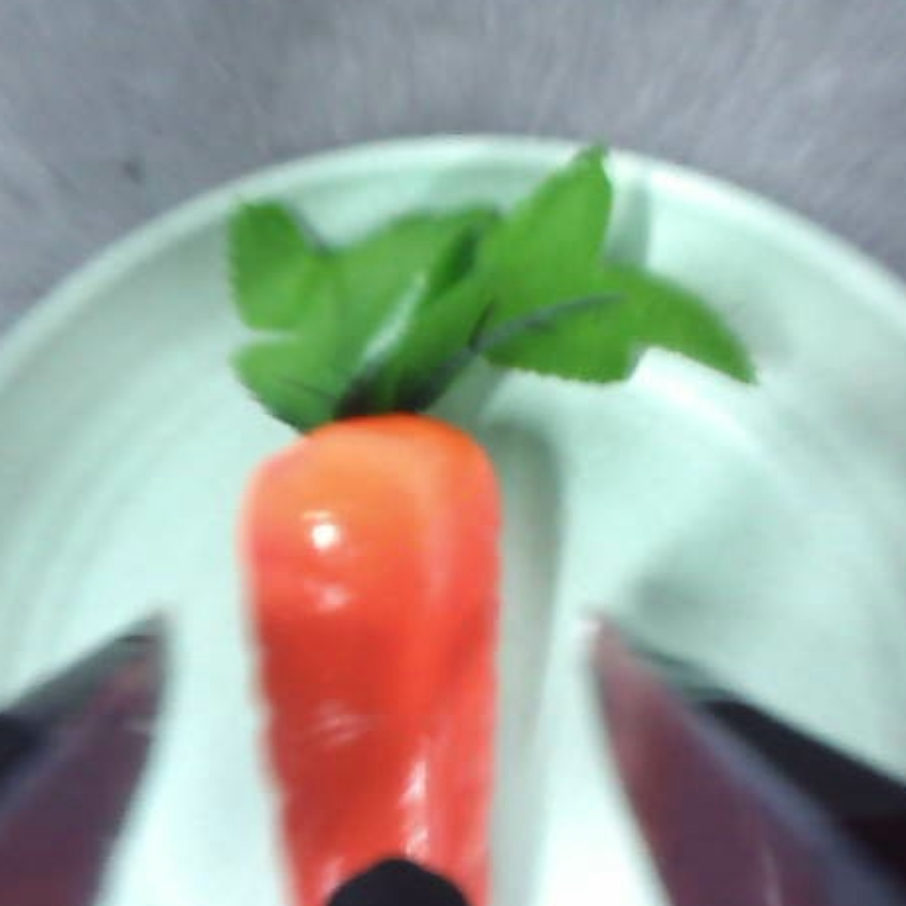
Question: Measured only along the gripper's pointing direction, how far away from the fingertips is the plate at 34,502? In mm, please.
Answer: 46 millimetres

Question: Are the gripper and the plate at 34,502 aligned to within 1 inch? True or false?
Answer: False

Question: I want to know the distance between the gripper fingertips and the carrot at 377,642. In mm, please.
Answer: 14 millimetres

